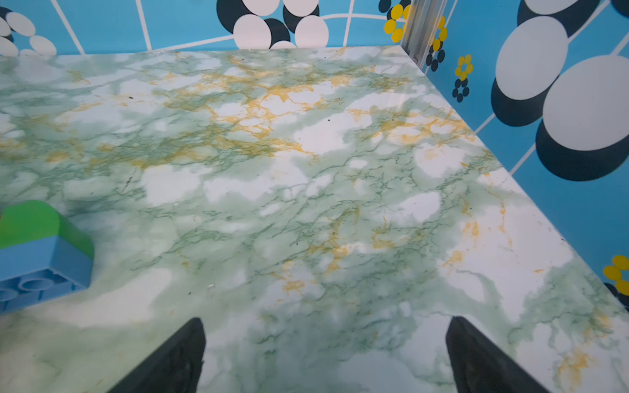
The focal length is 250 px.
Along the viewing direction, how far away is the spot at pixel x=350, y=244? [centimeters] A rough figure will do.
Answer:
Its depth is about 18 cm.
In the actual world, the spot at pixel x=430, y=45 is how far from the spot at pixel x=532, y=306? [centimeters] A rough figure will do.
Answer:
They're about 37 cm apart.
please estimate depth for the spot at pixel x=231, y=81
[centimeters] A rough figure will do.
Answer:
The spot at pixel x=231, y=81 sits about 30 cm away.
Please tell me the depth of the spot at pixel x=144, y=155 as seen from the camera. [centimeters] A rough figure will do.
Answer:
That's 22 cm.
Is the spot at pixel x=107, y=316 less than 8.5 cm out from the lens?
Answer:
No
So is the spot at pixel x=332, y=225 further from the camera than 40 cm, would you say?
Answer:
No
